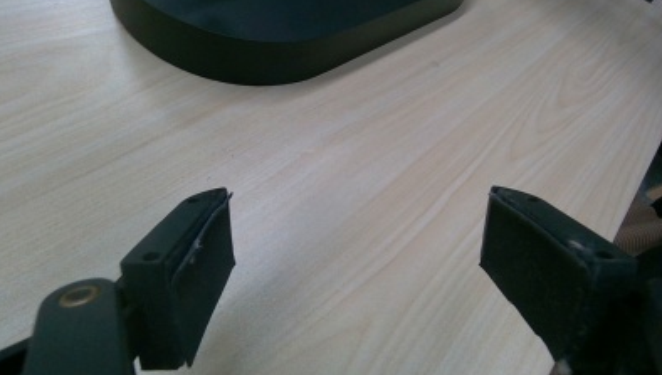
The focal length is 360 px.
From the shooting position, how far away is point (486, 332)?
0.159m

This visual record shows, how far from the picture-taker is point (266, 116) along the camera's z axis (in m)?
0.186

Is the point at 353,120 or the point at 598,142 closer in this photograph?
the point at 353,120

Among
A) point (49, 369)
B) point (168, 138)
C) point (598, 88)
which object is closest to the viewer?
point (49, 369)

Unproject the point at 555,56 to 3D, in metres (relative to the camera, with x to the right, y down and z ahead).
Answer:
(0.184, -0.108, 0.301)

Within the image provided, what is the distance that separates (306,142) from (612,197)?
0.638 ft

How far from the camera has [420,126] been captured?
0.699 feet

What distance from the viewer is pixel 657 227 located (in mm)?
310

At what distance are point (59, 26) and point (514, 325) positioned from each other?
0.861ft

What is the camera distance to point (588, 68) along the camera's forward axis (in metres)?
0.307

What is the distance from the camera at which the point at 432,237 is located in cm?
17.7

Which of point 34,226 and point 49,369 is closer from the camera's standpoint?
point 49,369

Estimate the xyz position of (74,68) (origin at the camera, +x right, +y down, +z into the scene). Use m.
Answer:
(-0.122, -0.057, 0.168)

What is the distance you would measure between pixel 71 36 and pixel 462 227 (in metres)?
0.219

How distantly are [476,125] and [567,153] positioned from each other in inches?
2.61

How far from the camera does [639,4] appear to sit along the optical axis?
1.372 feet

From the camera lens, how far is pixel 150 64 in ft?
0.595

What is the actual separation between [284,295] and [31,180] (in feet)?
0.357

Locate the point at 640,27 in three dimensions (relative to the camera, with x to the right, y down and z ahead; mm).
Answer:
(322, -166, 384)

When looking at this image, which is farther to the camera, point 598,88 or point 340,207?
point 598,88

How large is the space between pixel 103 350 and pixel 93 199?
0.362 ft

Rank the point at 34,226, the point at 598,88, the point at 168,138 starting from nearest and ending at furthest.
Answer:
the point at 34,226
the point at 168,138
the point at 598,88

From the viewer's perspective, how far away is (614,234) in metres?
0.212
